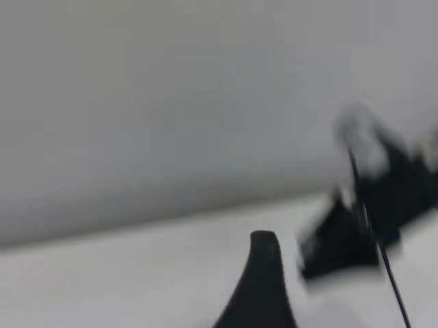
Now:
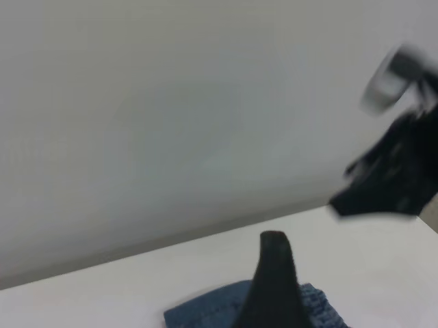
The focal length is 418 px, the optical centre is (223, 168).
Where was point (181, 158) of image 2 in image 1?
[206, 125]
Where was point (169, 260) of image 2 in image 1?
[184, 228]
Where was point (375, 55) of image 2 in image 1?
[420, 33]
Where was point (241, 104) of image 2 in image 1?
[275, 72]
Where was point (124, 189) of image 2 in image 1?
[144, 151]
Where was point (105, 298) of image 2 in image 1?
[118, 259]
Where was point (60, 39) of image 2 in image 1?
out of view
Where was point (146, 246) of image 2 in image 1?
[160, 211]
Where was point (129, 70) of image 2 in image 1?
[165, 24]
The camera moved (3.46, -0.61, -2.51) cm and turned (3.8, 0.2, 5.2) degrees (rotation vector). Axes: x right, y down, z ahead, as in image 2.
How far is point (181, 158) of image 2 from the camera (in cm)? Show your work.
Same point in image 1: (206, 125)
Lens distortion: small
With the camera's turn undone = (206, 125) rotated by (-3.8, -0.2, -5.2) degrees = (202, 155)
Disparity in x = 202 - 181 = 21 px
Pixels from centre = 202 - 223 = -21 px
Depth = (focal length * move right - pixels from centre * move ahead) / disparity = (418 * 3.46 - (-21) * (-2.51)) / 21 = (1446.28 - 52.71) / 21 = 1393.57 / 21 = 66.4 cm
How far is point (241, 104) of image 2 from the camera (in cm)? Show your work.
Same point in image 1: (275, 72)
Lens distortion: small
With the camera's turn undone = (275, 72) rotated by (-3.8, -0.2, -5.2) degrees = (265, 97)
Disparity in x = 265 - 241 = 24 px
Pixels from centre = 265 - 223 = 42 px
Depth = (focal length * move right - pixels from centre * move ahead) / disparity = (418 * 3.46 - 42 * (-2.51)) / 24 = (1446.28 - (-105.42)) / 24 = 1551.7 / 24 = 64.7 cm
